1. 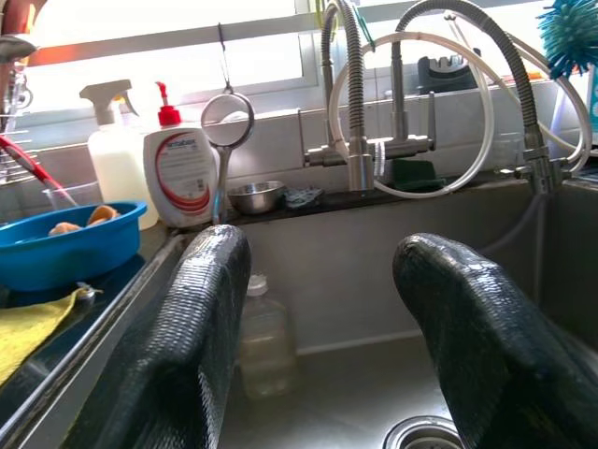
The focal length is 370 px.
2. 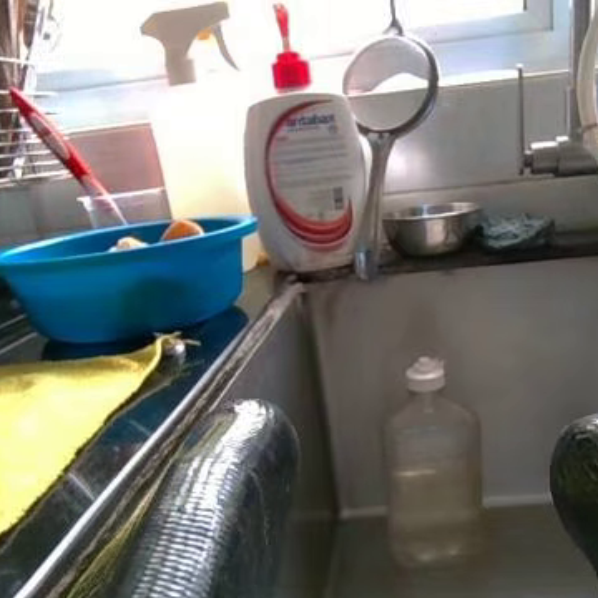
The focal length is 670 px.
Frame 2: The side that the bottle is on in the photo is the right.
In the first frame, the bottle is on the left.
